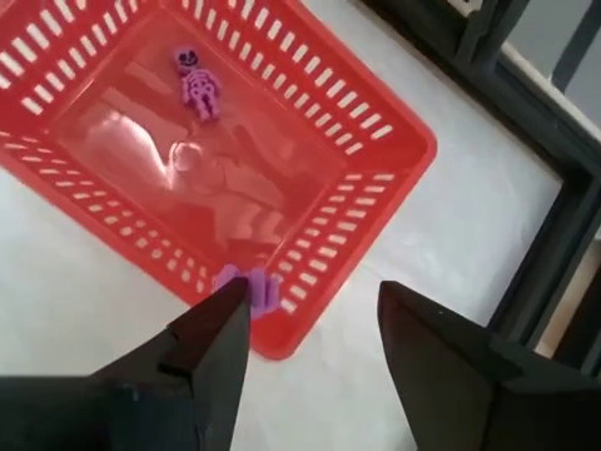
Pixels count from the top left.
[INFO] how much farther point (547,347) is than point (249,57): 55 mm
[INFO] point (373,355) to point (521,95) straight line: 170 mm
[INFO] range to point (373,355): 228 mm
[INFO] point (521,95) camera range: 241 mm
